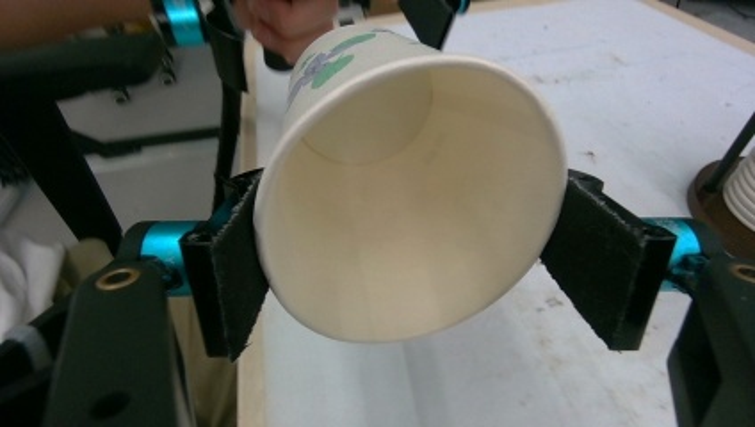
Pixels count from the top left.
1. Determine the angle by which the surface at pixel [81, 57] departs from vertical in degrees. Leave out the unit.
85
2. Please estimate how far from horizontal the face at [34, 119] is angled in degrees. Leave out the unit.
77
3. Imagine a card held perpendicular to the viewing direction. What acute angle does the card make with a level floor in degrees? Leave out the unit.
43
